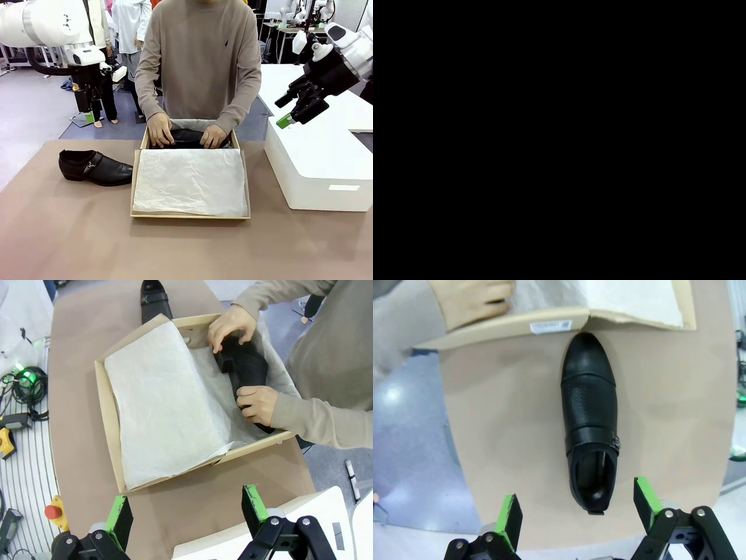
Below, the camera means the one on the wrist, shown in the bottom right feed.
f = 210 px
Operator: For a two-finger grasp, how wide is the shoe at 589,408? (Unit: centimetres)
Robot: approx. 7.8cm
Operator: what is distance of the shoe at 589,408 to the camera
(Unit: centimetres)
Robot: approx. 29.0cm
